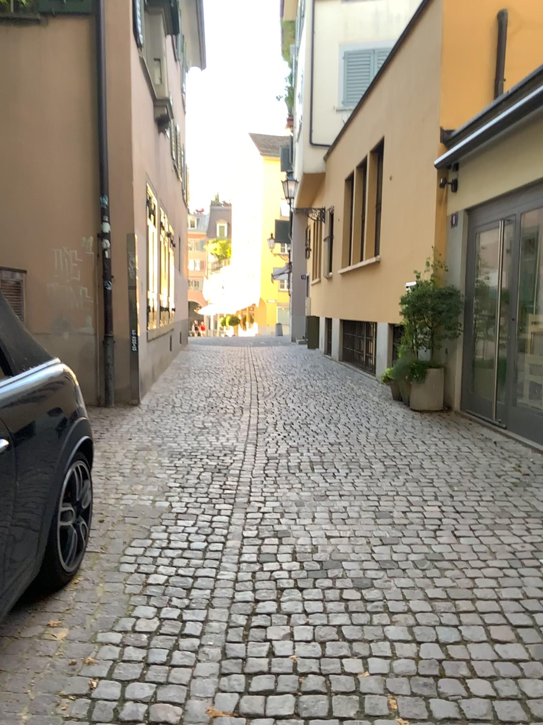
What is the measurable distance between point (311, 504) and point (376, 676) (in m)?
1.82

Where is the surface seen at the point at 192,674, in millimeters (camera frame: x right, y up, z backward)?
(-277, -1132, -2135)

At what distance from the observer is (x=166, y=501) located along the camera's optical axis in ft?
12.9

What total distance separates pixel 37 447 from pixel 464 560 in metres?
2.09

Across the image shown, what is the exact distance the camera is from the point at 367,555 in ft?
10.1

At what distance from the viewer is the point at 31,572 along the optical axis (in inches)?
83.4

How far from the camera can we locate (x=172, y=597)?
266cm

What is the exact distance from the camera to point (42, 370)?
235 cm

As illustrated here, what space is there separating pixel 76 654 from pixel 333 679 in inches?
37.2

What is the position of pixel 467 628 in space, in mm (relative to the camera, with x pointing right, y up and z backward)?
(773, -1078, -2369)

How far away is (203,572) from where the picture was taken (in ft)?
9.59

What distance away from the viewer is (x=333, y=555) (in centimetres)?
310

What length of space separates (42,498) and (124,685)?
71cm

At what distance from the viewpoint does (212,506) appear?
387 cm

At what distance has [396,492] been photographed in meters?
4.09

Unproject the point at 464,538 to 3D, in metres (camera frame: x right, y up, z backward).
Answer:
(1.05, -1.00, -3.27)
